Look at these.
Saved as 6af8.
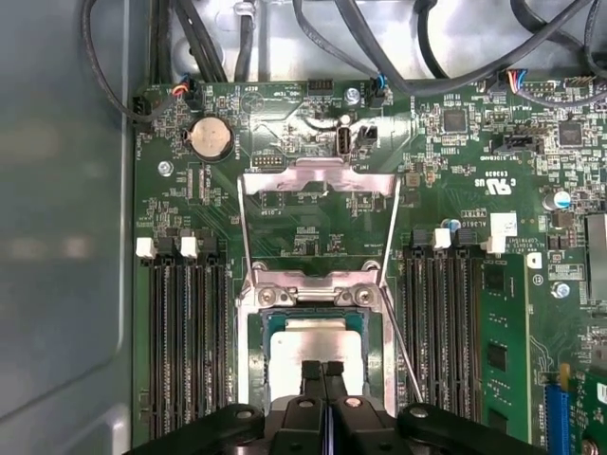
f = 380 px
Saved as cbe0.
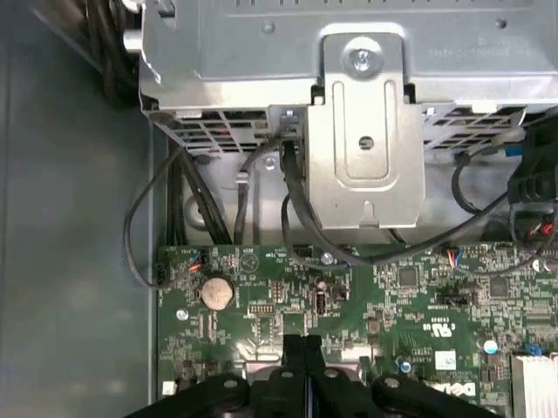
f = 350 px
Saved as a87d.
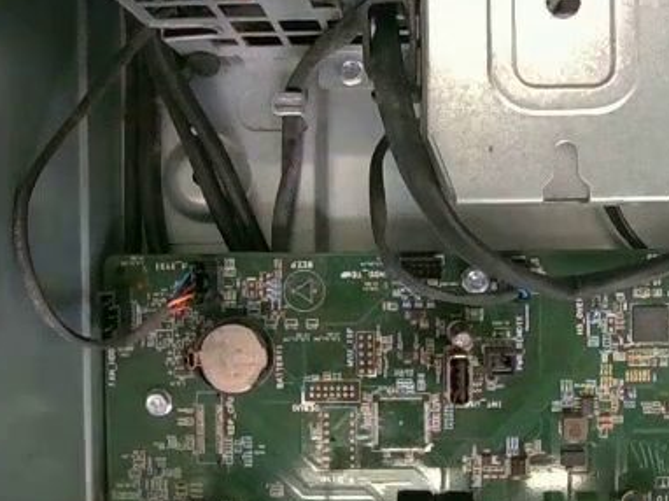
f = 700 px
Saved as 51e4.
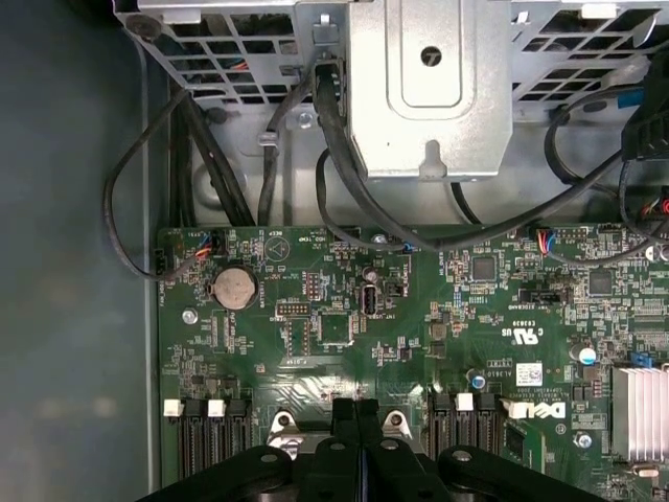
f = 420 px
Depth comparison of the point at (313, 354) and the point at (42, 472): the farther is the point at (313, 354).
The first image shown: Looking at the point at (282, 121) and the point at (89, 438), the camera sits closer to the point at (89, 438).
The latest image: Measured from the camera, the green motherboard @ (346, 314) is 20.5 centimetres away.
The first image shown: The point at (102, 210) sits 16.6 centimetres from the camera.
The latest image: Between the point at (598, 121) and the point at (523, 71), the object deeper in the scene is the point at (598, 121).
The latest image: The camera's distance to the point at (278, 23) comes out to 13.7 centimetres.
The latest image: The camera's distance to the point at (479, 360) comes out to 20.5 centimetres.
